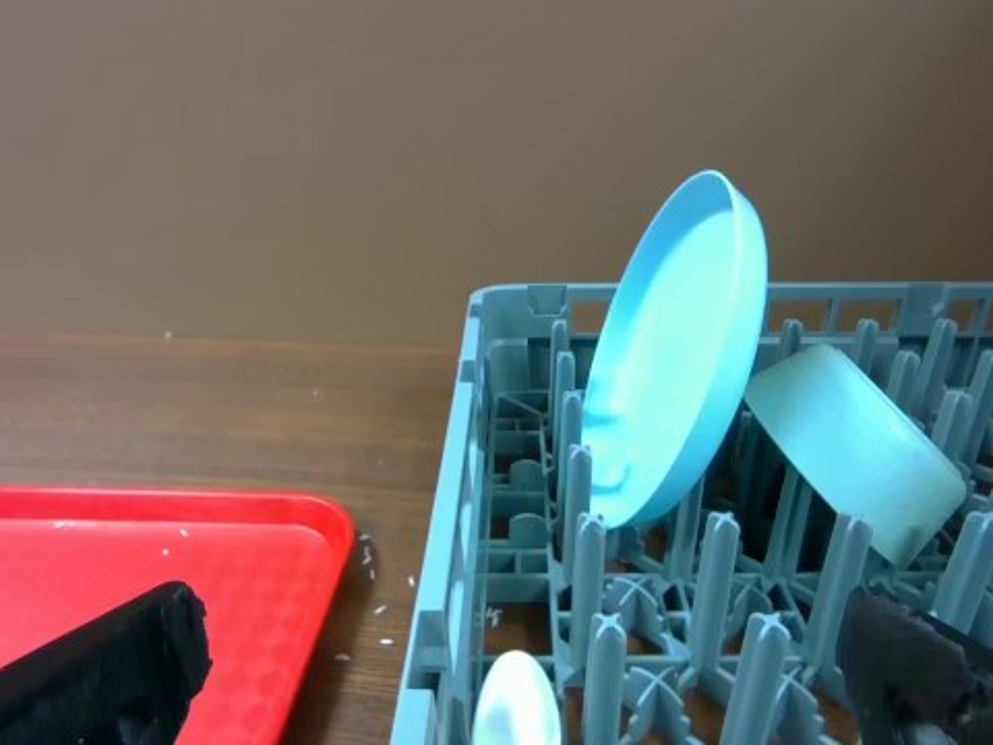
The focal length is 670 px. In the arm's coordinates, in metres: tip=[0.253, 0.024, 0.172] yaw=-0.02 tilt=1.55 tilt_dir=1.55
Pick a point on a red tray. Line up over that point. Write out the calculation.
Red tray: pixel (1, 561)
Where the gripper would land: below the picture
Offset right in the picture ≈ -0.293 m
Offset up in the picture ≈ 0.218 m
Picture right, in the arm's axes = (cos(yaw), sin(yaw)) = (cos(-0.02), sin(-0.02)) = (1.000, -0.020)
Picture up, in the arm's axes = (-sin(yaw), cos(yaw)) = (0.020, 1.000)
Move = offset right · picture right + offset up · picture up = -0.293 · (1.000, -0.020) + 0.218 · (0.020, 1.000) = (-0.289, 0.224) m
Target = tip + move = (0.253, 0.024) + (-0.289, 0.224) = (-0.036, 0.248) m
Distance to move = √((-0.289)² + 0.224²) = 0.366 m
Lined up before the move (within 0.02 m)? 0.366 ≥ 0.02, so no
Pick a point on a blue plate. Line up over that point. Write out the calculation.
Blue plate: pixel (673, 363)
Where the gripper would land: below the picture
Offset right in the picture ≈ 0.082 m
Offset up in the picture ≈ 0.261 m
Picture right, in the arm's axes = (cos(yaw), sin(yaw)) = (cos(-0.02), sin(-0.02)) = (1.000, -0.020)
Picture up, in the arm's axes = (-sin(yaw), cos(yaw)) = (0.020, 1.000)
Move = offset right · picture right + offset up · picture up = 0.082 · (1.000, -0.020) + 0.261 · (0.020, 1.000) = (0.087, 0.259) m
Target = tip + move = (0.253, 0.024) + (0.087, 0.259) = (0.340, 0.283) m
Distance to move = √(0.087² + 0.259²) = 0.273 m
Lined up before the move (within 0.02 m)? 0.273 ≥ 0.02, so no
